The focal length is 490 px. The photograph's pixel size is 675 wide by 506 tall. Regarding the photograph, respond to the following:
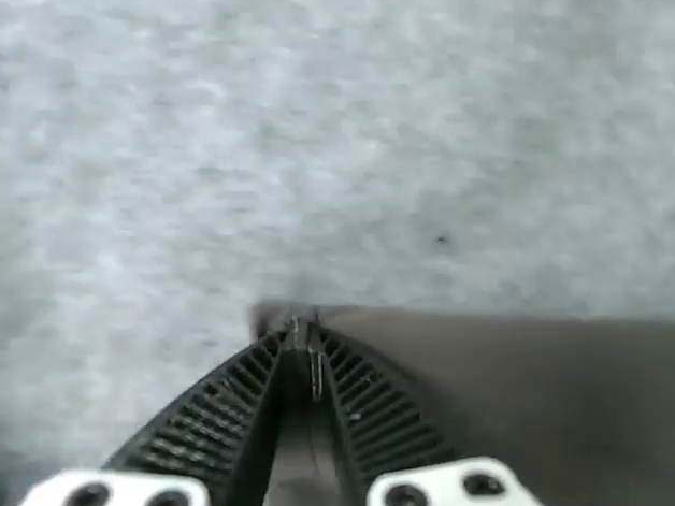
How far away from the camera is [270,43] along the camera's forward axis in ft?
0.361

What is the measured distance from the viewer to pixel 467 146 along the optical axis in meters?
0.114

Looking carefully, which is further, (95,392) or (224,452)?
(95,392)

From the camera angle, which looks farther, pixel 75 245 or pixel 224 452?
pixel 75 245

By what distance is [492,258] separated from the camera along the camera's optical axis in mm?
117

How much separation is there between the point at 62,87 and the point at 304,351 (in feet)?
0.272

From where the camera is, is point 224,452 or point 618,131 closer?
point 224,452

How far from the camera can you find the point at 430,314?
119 millimetres

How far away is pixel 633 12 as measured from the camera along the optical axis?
11.2 centimetres

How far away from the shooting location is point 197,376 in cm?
11.9

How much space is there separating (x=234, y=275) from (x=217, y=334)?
1.5cm

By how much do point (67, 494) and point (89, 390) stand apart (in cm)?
5.4

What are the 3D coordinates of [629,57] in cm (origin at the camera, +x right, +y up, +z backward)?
(6.6, 4.4, -11.3)

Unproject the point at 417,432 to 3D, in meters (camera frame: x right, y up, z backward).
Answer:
(0.014, -0.032, -0.089)

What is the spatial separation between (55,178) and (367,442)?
0.301ft

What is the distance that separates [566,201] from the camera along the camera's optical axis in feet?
0.380

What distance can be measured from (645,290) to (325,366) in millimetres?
78

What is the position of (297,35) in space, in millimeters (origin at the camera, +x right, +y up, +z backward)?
(-9, 49, -110)

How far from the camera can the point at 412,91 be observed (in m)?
0.112

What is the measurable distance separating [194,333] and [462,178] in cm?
7.4

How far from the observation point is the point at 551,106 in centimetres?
11.3
